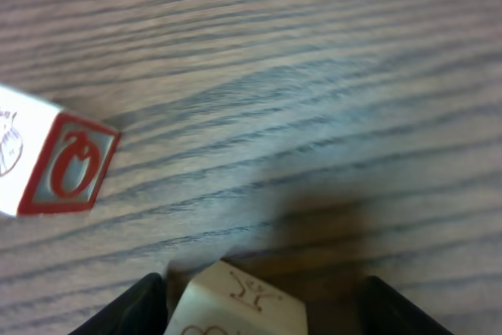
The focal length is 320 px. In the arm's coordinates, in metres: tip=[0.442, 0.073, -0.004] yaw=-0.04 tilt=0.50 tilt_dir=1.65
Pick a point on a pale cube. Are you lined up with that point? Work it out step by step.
Pale cube: pixel (245, 313)
Spot straight below the gripper: (269, 292)
Error right in the picture ≈ -0.004 m
Error up in the picture ≈ 0.001 m
Picture right, in the arm's axes = (cos(yaw), sin(yaw)) = (cos(-0.04), sin(-0.04)) = (0.999, -0.040)
Picture up, in the arm's axes = (-sin(yaw), cos(yaw)) = (0.040, 0.999)
Move = error right × picture right + error up × picture up = -0.004 × (0.999, -0.040) + 0.001 × (0.040, 0.999) = (-0.004, 0.001) m
Target = tip + move = (0.442, 0.073) + (-0.004, 0.001) = (0.438, 0.074) m
Distance to move = √((-0.004)² + 0.001²) = 0.004 m
Lined up (within 0.02 m)? 0.004 < 0.02, so yes
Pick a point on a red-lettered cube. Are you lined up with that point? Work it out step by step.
Red-lettered cube: pixel (37, 146)
Spot straight below the gripper: (269, 292)
Error right in the picture ≈ -0.057 m
Error up in the picture ≈ 0.040 m
Picture right, in the arm's axes = (cos(yaw), sin(yaw)) = (cos(-0.04), sin(-0.04)) = (0.999, -0.040)
Picture up, in the arm's axes = (-sin(yaw), cos(yaw)) = (0.040, 0.999)
Move = error right × picture right + error up × picture up = -0.057 × (0.999, -0.040) + 0.040 × (0.040, 0.999) = (-0.055, 0.042) m
Target = tip + move = (0.442, 0.073) + (-0.055, 0.042) = (0.387, 0.115) m
Distance to move = √((-0.055)² + 0.042²) = 0.069 m
Lined up (within 0.02 m)? 0.069 ≥ 0.02, so no
